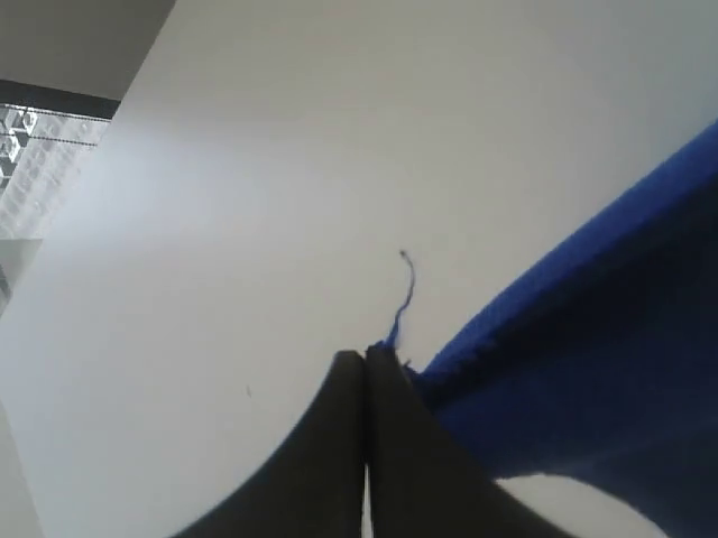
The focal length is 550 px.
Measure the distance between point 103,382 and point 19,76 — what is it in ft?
1.859

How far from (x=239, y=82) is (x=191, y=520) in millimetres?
343

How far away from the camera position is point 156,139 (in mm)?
479

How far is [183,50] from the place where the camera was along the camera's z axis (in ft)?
1.496

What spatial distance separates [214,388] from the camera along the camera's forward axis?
0.428m

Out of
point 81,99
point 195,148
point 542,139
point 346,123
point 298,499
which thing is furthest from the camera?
point 81,99

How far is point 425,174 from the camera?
0.321m

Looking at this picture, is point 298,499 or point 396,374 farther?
point 396,374

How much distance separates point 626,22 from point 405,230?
151 millimetres

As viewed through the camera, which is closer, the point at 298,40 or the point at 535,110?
the point at 535,110

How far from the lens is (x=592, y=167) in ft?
0.873

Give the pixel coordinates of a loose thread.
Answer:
(398,321)

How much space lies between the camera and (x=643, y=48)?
254mm

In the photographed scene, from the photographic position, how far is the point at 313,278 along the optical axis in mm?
370

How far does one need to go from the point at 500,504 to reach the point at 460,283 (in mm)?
244

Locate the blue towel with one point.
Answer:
(595, 336)

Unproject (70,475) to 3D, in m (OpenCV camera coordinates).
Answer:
(-0.287, 0.232, 0.558)

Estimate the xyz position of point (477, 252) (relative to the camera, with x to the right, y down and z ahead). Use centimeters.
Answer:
(6.5, 0.5, 30.0)

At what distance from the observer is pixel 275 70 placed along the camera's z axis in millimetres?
393
